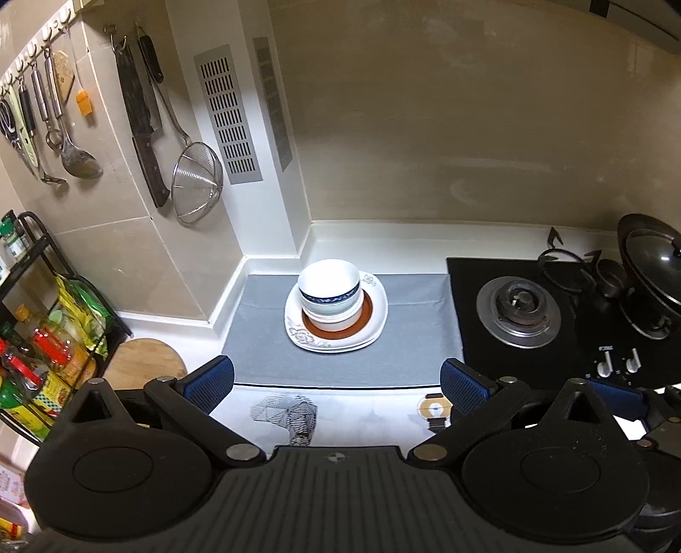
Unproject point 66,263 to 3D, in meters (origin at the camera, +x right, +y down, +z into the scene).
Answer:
(-0.644, -0.053, 0.556)

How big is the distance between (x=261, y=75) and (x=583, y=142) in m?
0.770

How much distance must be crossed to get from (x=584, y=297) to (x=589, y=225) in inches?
10.71

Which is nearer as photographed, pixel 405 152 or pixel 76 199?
pixel 76 199

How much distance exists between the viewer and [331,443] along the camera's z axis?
1.583 ft

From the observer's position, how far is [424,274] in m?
0.742

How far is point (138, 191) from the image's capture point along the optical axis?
428 millimetres

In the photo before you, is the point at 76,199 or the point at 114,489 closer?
the point at 114,489

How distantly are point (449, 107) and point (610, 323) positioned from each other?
0.632m

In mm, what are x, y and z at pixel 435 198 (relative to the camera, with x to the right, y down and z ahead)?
(252, -222, 771)

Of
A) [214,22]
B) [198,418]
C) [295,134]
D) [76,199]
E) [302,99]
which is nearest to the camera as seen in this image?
[198,418]

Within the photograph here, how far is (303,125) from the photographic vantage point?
68.4 centimetres

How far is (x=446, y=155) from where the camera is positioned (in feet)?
2.244

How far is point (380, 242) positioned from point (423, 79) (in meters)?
0.443

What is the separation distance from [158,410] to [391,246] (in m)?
0.803

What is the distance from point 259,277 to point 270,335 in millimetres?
182

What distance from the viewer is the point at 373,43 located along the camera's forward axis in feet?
1.726

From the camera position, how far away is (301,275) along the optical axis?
63.1 cm

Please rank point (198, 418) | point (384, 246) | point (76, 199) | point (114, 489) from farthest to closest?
point (384, 246) → point (76, 199) → point (198, 418) → point (114, 489)

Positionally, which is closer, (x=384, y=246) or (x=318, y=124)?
(x=318, y=124)

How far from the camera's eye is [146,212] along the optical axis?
45.7 centimetres

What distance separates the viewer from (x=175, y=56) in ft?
1.442

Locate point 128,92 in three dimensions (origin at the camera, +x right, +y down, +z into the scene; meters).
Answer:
(-0.317, -0.293, 0.341)
